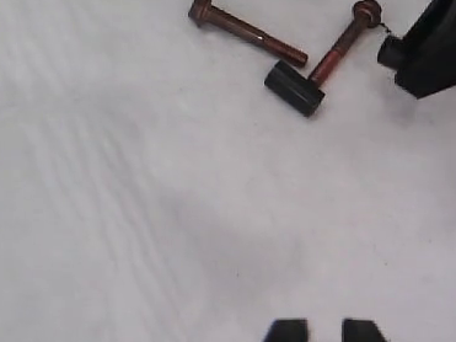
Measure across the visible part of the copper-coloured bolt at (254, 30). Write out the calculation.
Physical size ≈ 7.1 cm
Edges: (193, 5), (302, 51)
Size in the image = sqrt((302 - 193)^2 + (51 - 5)^2) = 118 px
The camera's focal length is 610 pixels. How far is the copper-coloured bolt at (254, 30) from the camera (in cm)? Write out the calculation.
Depth = focal length * physical size / size in the image = 610 * 7.1 / 118 = 36.7 cm
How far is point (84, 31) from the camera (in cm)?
35.4
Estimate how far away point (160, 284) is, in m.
0.33
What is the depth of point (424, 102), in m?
0.42
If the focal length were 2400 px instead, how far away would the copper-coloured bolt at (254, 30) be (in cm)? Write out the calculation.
Depth = focal length * physical size / size in the image = 2400 * 7.1 / 118 = 144.4 cm
